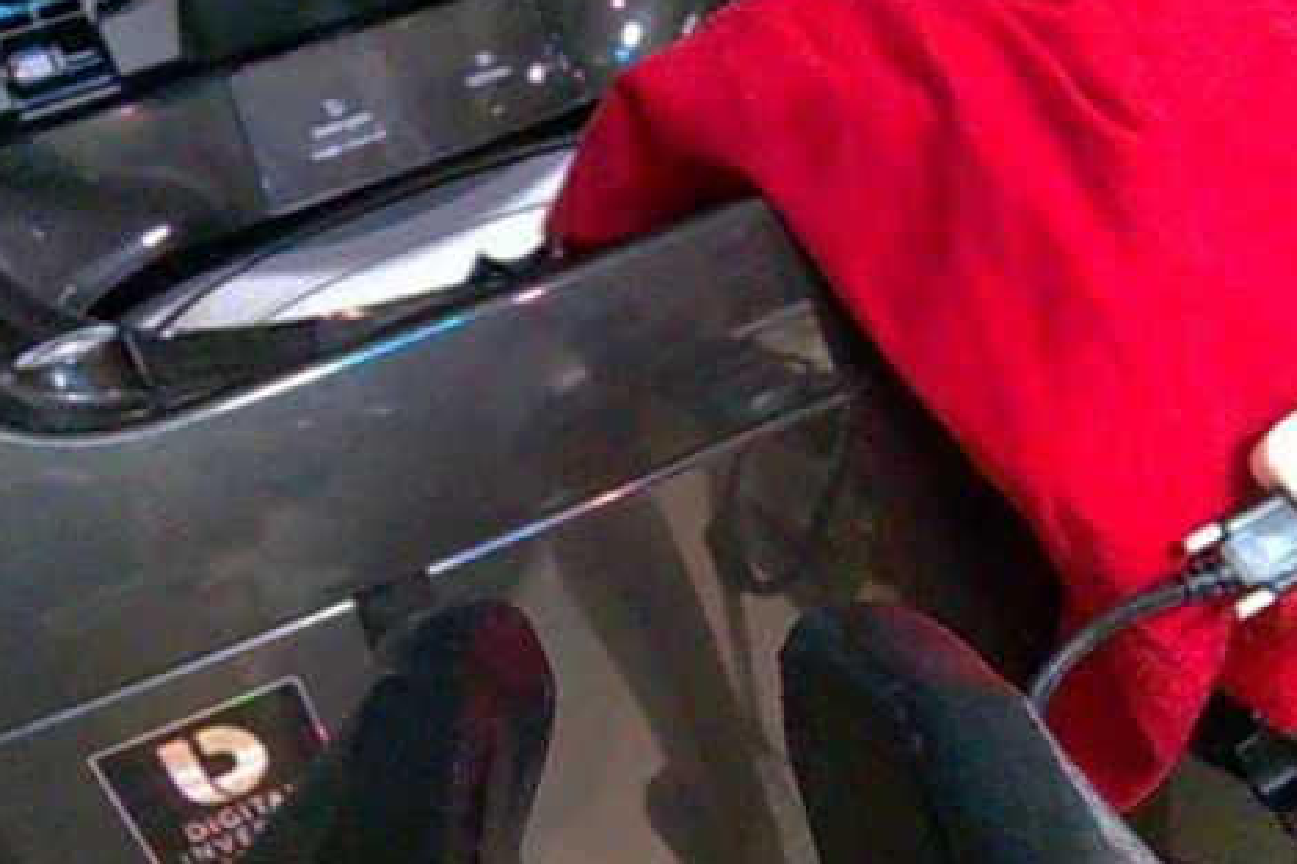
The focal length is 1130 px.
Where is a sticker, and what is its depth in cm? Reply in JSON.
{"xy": [197, 788], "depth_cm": 24.5}
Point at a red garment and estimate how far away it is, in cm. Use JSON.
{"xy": [1105, 153], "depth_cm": 25.0}
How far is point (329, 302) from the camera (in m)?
0.643
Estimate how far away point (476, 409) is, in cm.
23.7
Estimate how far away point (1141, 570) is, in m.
0.263
